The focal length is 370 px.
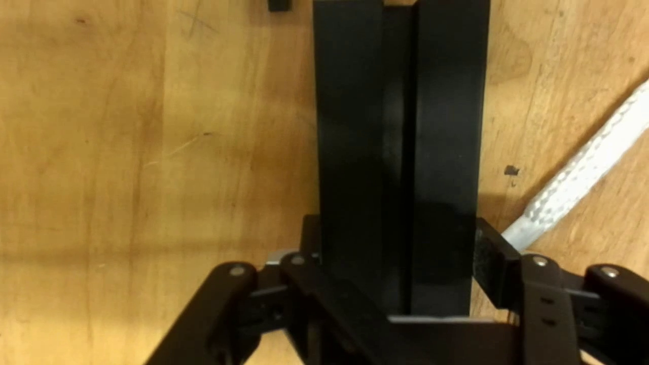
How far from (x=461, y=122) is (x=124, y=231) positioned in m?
0.150

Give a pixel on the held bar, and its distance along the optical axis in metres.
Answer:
(349, 127), 0.137 metres

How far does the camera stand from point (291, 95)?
0.154 metres

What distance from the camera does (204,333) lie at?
0.085 meters

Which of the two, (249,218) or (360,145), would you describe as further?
(249,218)

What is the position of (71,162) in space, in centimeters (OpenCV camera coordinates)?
(-10.8, -0.9, 15.9)

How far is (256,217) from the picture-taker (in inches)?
6.57

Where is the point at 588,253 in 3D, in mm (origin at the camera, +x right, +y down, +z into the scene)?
(123, 32, 175)

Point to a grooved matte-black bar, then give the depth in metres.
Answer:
[398, 156], 0.149 metres

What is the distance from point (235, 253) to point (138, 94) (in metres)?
0.079

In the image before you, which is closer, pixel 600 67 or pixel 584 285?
pixel 584 285

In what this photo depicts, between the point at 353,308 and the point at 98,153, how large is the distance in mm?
131

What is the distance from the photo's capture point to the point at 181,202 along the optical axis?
164mm

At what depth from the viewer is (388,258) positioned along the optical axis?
0.156 metres

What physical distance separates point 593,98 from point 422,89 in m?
0.080

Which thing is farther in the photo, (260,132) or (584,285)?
(260,132)

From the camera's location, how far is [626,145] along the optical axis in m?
0.158

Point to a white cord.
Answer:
(582,170)

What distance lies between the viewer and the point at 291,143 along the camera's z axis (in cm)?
15.9

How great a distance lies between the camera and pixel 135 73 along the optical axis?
5.92 inches
